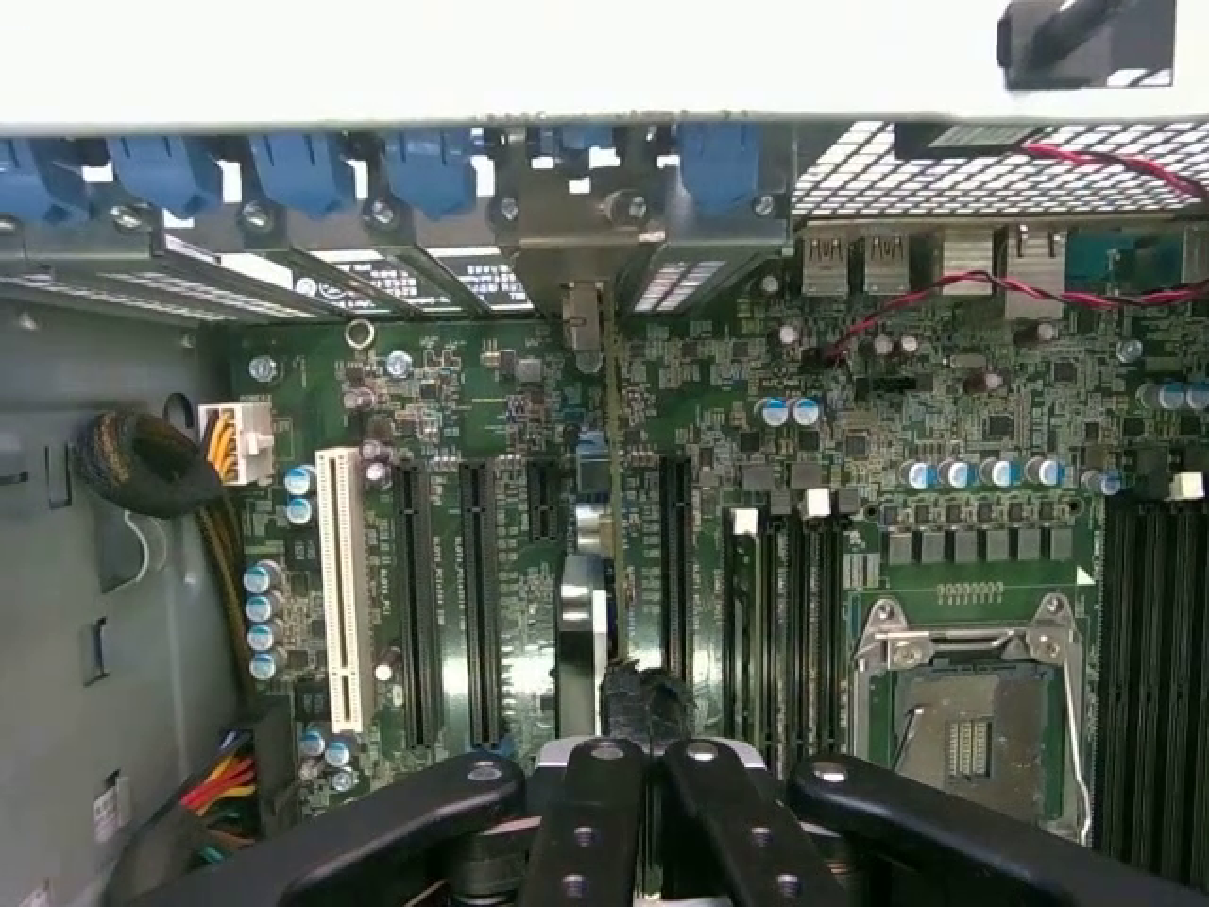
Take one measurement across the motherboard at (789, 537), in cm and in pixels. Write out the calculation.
True span: about 27.4 cm
Edge pixels: (243, 517), (1104, 549)
Apparent span = sqrt((1104 - 243)^2 + (549 - 517)^2) = 862 px
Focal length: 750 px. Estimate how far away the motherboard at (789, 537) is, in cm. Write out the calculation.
Distance = focal length * true span / apparent span = 750 * 27.4 / 862 = 23.8 cm
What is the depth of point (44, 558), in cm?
15.8
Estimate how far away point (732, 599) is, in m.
0.235
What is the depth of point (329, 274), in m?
0.149
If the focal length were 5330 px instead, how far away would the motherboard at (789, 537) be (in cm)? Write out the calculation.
Distance = focal length * true span / apparent span = 5330 * 27.4 / 862 = 169.4 cm
